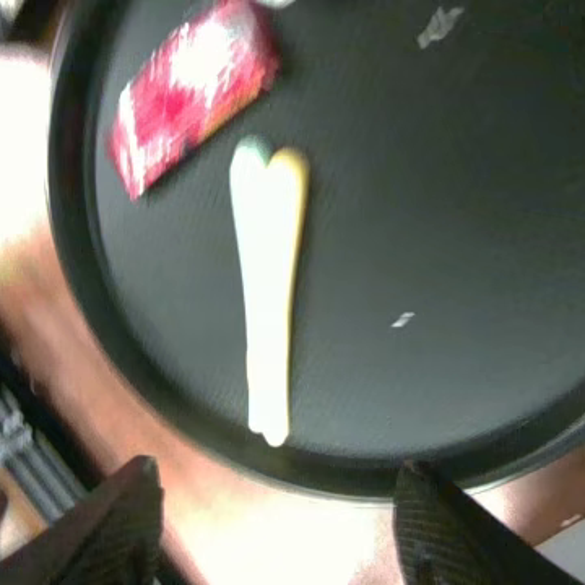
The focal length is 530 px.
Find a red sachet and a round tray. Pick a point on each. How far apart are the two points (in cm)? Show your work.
Red sachet: at (208, 70), depth ≈ 29.3 cm
Round tray: at (512, 143), depth ≈ 26.2 cm
Gap across the image ≈ 16.3 cm
Depth gap = 29.3 - 26.2 = 3.1 cm
Total distance = √(gap across the image² + depth gap²) = √(16.3² + 3.1²) = 16.6 cm
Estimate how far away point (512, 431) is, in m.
0.289
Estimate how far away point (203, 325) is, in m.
0.348
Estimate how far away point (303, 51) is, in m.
0.289
